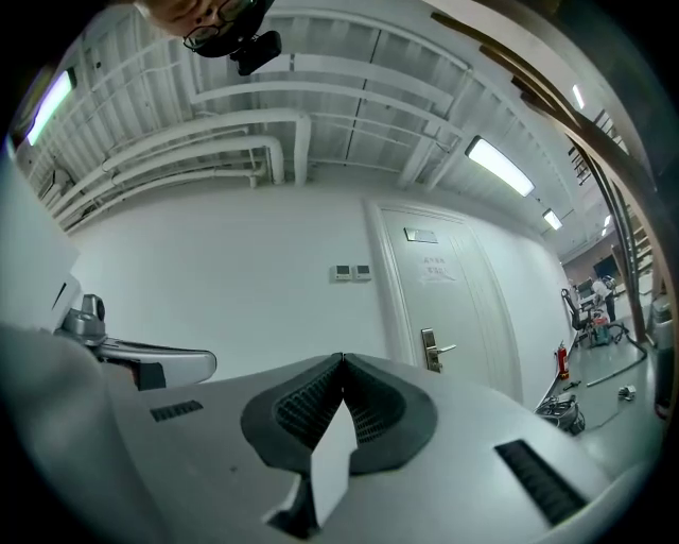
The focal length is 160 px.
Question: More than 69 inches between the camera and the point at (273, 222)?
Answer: Nope.

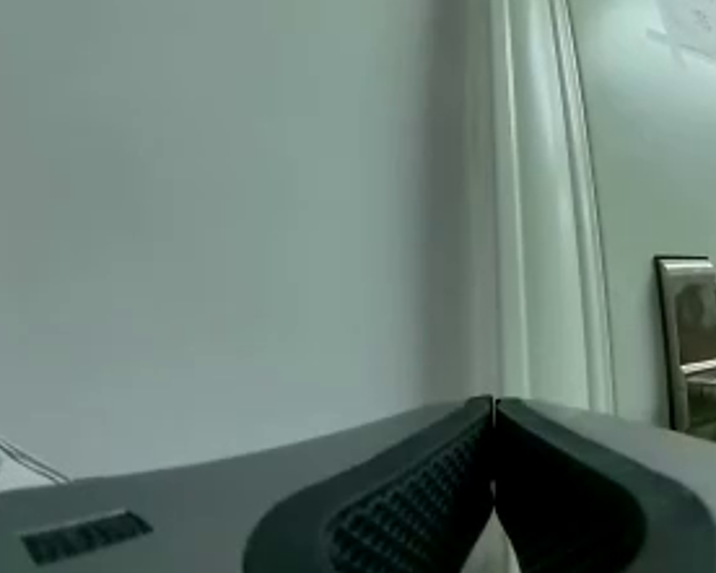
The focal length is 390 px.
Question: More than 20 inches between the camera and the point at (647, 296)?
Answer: Nope.

